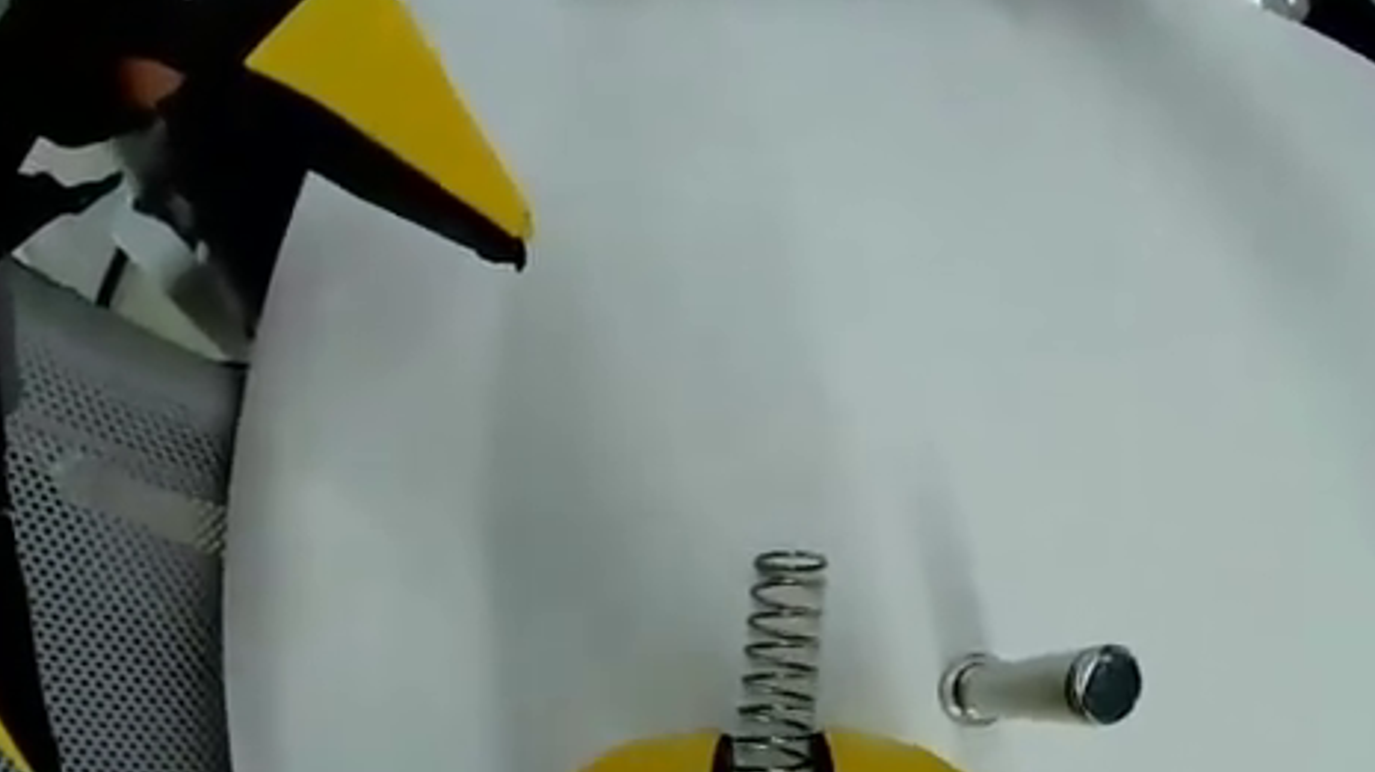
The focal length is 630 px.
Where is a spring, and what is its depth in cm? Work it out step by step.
Location: (782, 634)
Edges: (744, 675), (818, 679)
Span in the image = √((818 − 744)² + (679 − 675)²) = 74 px
Real span ≈ 1.6 cm
Distance from the camera = focal length × real span / span in the image = 630 × 1.6 / 74 = 13.6 cm
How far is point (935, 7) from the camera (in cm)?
23.0
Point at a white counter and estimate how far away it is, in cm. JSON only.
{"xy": [1021, 208], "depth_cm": 17.8}
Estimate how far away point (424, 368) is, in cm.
15.7
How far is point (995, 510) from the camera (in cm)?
14.2
